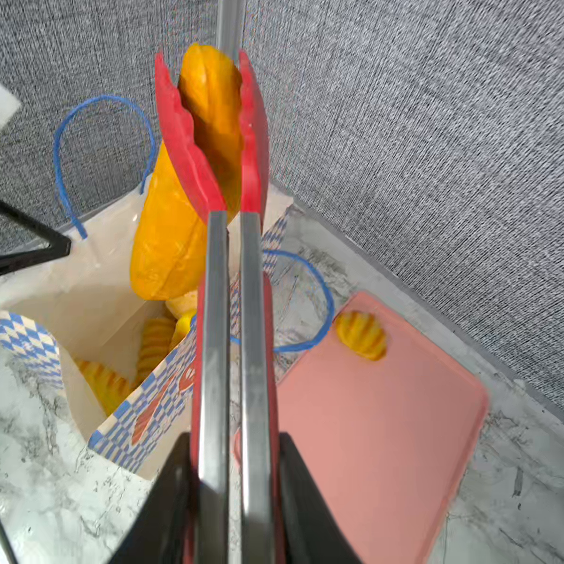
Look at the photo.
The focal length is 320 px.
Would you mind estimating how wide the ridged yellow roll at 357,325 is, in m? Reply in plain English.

The span of the ridged yellow roll at 357,325 from edge to edge is 0.065 meters.

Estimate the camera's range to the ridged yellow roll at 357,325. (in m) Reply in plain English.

The ridged yellow roll at 357,325 is at a depth of 0.533 meters.

